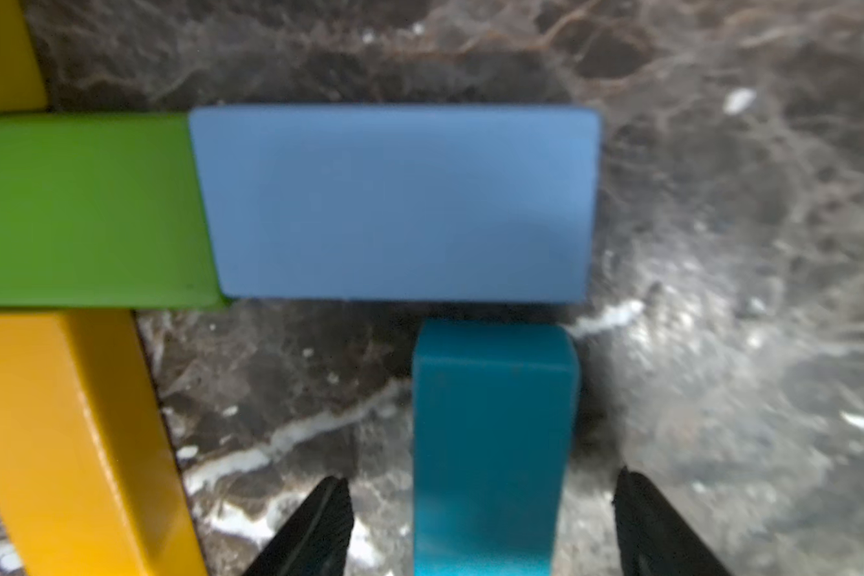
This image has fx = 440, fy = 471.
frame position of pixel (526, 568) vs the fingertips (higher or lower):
lower
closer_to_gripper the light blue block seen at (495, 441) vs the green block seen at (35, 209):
the light blue block
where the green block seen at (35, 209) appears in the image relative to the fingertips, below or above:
above
